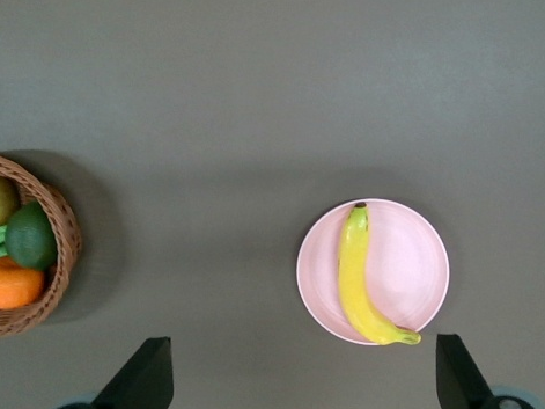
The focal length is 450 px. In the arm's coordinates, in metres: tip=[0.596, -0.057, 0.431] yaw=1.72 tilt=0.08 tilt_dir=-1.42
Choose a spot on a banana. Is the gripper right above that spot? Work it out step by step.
Banana: at (361, 277)
Where the gripper would land: (349, 187)
Gap right in the image ≈ 0.015 m
Gap up in the image ≈ -0.113 m
Image right, in the arm's axes = (cos(yaw), sin(yaw)) = (cos(1.72), sin(1.72)) = (-0.149, 0.989)
Image up, in the arm's axes = (-sin(yaw), cos(yaw)) = (-0.989, -0.149)
Move = gap right × image right + gap up × image up = 0.015 × (-0.149, 0.989) + (-0.113) × (-0.989, -0.149) = (0.110, 0.032) m
New position = tip + move = (0.596, -0.057) + (0.110, 0.032) = (0.706, -0.025) m
Length of the move = √(0.110² + 0.032²) = 0.115 m
Lined up (within 0.02 m)? 0.115 ≥ 0.02, so no
